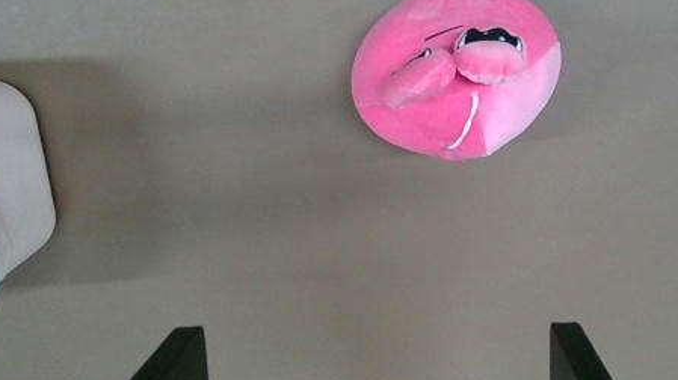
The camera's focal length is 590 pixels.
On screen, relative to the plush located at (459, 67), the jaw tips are lower.
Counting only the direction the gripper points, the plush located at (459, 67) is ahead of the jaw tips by 28.4 cm.
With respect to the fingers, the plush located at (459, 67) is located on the right.
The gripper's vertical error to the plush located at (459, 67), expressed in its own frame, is 6.9 cm up.
